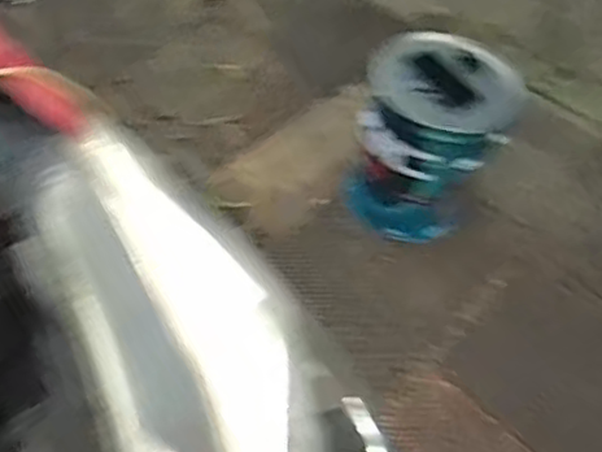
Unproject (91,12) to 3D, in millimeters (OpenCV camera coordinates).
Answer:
(-647, -658, 2240)

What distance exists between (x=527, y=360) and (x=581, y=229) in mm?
369

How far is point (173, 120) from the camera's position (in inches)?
76.11

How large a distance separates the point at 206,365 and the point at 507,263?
4.634ft

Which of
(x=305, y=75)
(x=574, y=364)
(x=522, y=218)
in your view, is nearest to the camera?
(x=574, y=364)

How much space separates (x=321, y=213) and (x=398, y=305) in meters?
0.272

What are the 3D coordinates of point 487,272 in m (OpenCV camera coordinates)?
(0.414, 0.102, 1.746)

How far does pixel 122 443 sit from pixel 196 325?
8.6 centimetres

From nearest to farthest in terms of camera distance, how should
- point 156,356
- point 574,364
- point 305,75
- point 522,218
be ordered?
point 156,356, point 574,364, point 522,218, point 305,75

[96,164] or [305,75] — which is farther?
[305,75]

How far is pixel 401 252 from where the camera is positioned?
1.727 m

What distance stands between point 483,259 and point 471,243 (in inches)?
1.73

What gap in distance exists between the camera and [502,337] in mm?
1650

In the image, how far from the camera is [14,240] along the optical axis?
439 mm

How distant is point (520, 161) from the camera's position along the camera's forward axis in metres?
1.843

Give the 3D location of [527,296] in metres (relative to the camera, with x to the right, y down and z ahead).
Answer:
(0.493, 0.154, 1.721)

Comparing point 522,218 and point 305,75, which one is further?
point 305,75

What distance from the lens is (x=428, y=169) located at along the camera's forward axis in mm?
1564

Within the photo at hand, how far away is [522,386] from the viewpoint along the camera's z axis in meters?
1.659

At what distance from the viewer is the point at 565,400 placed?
64.73 inches

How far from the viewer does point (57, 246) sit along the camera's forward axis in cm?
44.6

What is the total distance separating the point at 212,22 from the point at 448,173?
1.021 meters
